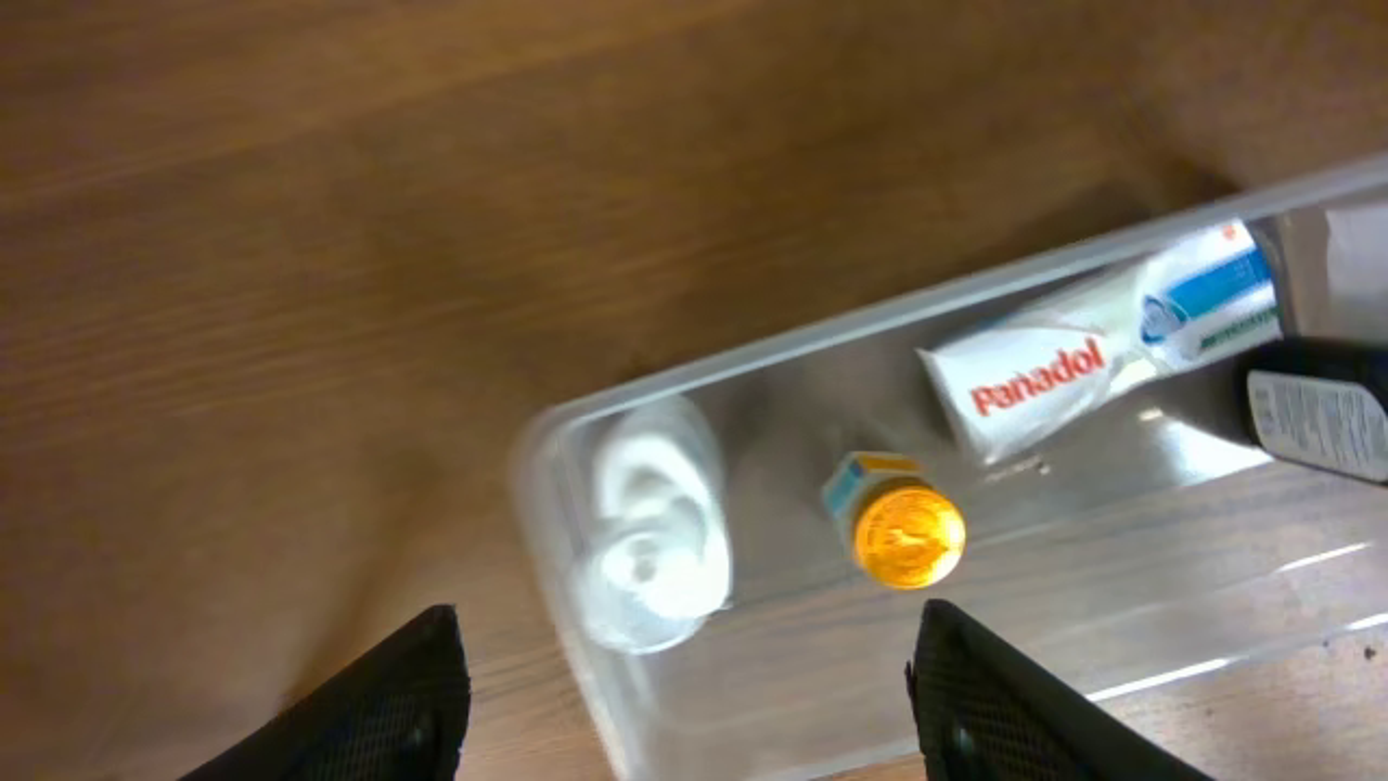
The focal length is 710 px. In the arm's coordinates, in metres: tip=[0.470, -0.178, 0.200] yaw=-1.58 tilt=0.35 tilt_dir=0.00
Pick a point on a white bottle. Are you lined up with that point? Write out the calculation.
White bottle: pixel (653, 584)
Where the gripper would land: (694, 465)
Error right in the picture ≈ -0.011 m
Error up in the picture ≈ -0.028 m
Picture right, in the arm's axes = (cos(yaw), sin(yaw)) = (cos(-1.58), sin(-1.58)) = (-0.009, -1.000)
Picture up, in the arm's axes = (-sin(yaw), cos(yaw)) = (1.000, -0.009)
Move = error right · picture right + error up · picture up = -0.011 · (-0.009, -1.000) + (-0.028) · (1.000, -0.009) = (-0.028, 0.011) m
Target = tip + move = (0.470, -0.178) + (-0.028, 0.011) = (0.442, -0.167) m
Length of the move = √((-0.028)² + 0.011²) = 0.030 m
Lined up (within 0.02 m)? 0.030 ≥ 0.02, so no
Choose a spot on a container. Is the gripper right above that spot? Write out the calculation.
Container: pixel (1174, 554)
Where the gripper would land: (694, 465)
Error right in the picture ≈ 0.211 m
Error up in the picture ≈ -0.059 m
Picture right, in the arm's axes = (cos(yaw), sin(yaw)) = (cos(-1.58), sin(-1.58)) = (-0.009, -1.000)
Picture up, in the arm's axes = (-sin(yaw), cos(yaw)) = (1.000, -0.009)
Move = error right · picture right + error up · picture up = 0.211 · (-0.009, -1.000) + (-0.059) · (1.000, -0.009) = (-0.061, -0.210) m
Target = tip + move = (0.470, -0.178) + (-0.061, -0.210) = (0.409, -0.388) m
Length of the move = √((-0.061)² + (-0.210)²) = 0.219 m
Lined up (within 0.02 m)? 0.219 ≥ 0.02, so no
